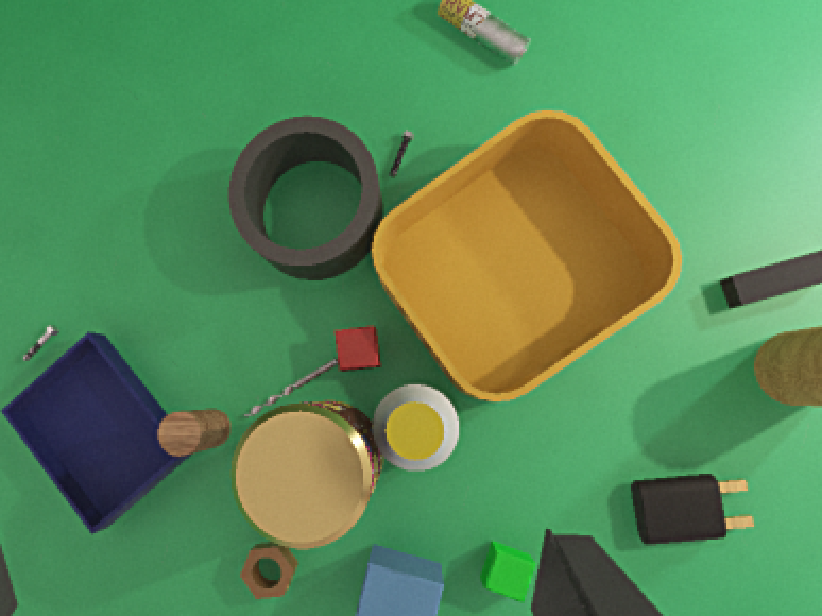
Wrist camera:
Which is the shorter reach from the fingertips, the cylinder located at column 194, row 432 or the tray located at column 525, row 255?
the cylinder
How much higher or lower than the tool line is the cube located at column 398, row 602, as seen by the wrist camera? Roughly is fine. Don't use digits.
two hundred eight millimetres down
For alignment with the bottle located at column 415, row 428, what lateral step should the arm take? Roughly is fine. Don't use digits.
fifty millimetres to the right
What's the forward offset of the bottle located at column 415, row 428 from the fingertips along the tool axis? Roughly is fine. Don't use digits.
one hundred eighty-nine millimetres
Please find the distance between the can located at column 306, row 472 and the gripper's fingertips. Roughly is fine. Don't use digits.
two hundred five millimetres
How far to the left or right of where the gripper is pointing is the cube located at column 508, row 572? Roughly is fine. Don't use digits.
one hundred fifteen millimetres to the right
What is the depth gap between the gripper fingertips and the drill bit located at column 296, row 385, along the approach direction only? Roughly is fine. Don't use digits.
two hundred ninety-one millimetres
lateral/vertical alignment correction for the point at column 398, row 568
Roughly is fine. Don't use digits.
forty-seven millimetres to the right and one hundred ninety-six millimetres down
